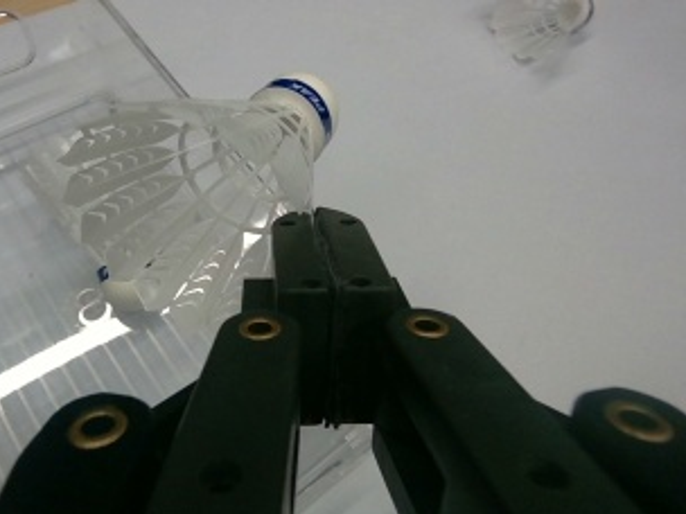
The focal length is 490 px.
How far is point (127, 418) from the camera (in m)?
0.062
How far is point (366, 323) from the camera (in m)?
0.086
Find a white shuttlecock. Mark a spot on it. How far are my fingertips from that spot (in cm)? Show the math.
Where the fingertips would meet: at (301, 249), depth ≈ 10.8 cm
White shuttlecock: at (533, 23), depth ≈ 38.6 cm
Ahead = object depth - fingertip depth = 38.6 - 10.8 = 27.8 cm
Right of the fingertips ≈ 19.7 cm
Down from the fingertips ≈ -19.2 cm
Distance = √(ahead² + right² + down²) = √(27.8² + 19.7² + (-19.2)²) = 39.1 cm
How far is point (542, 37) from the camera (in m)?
0.382
